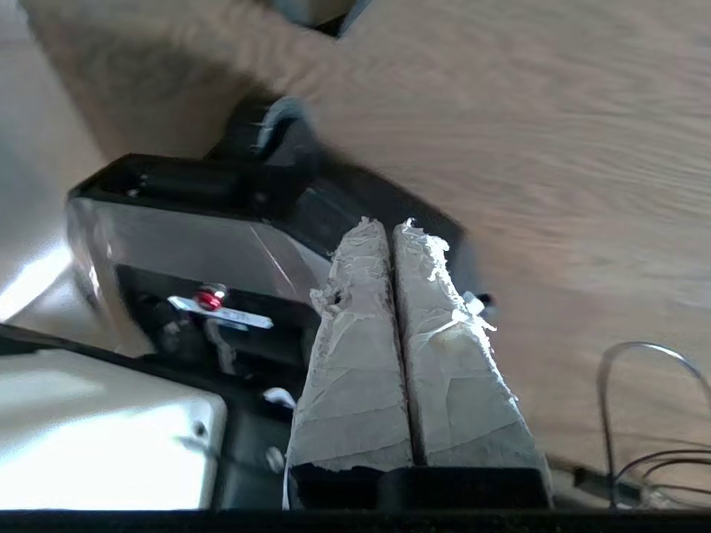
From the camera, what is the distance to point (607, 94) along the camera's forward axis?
1.511ft

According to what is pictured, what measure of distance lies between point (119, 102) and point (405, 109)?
45.0cm

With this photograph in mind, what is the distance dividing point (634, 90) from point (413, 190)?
10.40 inches

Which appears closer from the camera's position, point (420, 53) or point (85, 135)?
point (420, 53)

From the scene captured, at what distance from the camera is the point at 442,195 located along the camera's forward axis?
2.011 feet

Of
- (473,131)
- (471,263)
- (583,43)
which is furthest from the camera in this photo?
(471,263)

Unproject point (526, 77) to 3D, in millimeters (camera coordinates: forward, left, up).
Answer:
(478, -170, 188)

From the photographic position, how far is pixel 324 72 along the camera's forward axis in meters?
0.557

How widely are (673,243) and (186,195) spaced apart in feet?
1.748

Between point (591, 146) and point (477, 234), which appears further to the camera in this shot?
point (477, 234)

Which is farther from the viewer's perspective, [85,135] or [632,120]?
[85,135]

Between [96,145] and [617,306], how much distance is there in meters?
0.844

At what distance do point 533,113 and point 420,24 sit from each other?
5.83 inches

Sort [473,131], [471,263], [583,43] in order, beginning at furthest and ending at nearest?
[471,263]
[473,131]
[583,43]

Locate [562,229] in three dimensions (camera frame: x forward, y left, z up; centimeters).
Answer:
(58.3, -25.1, 4.4)

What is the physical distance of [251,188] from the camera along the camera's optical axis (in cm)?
46.8

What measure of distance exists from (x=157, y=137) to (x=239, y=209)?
15.25 inches

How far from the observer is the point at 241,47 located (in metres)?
0.574

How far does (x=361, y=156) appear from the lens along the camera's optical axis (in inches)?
24.38

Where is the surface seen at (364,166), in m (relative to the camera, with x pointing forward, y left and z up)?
(0.629, -0.011, 0.131)

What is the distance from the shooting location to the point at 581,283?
0.629 metres

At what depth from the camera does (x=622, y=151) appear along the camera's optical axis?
1.612 feet

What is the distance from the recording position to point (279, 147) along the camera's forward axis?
0.566m
